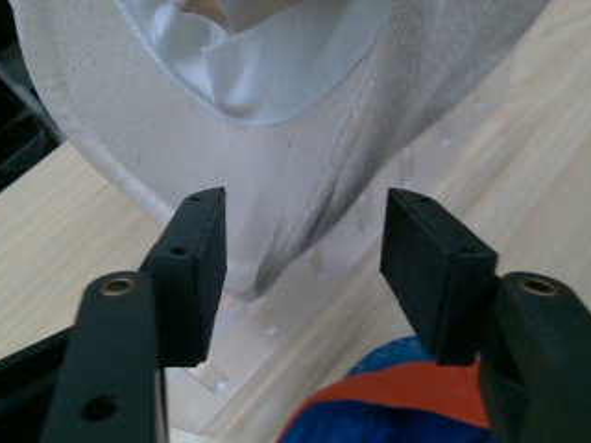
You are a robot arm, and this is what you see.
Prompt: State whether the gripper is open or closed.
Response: The gripper is open, with a gap between its two black fingers.

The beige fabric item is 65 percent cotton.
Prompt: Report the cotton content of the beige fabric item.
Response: The beige fabric item is 65 percent cotton.

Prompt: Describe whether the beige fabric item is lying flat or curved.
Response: Curved, not flat

Prompt: What depth does the camera see the spot at x=167, y=119 at?
Response: I'd estimate 184 mm.

Prompt: What's the depth of the spot at x=12, y=159 in this frame?
Response: It's 1799 mm away.

Prompt: distance from camera to the spot at x=348, y=410?
Response: 172 mm or so.

Prompt: Range to the spot at x=481, y=135?
Response: Somewhere near 284 mm.

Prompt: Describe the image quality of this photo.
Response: The photo is somewhat soft and grainy, with slight blur.

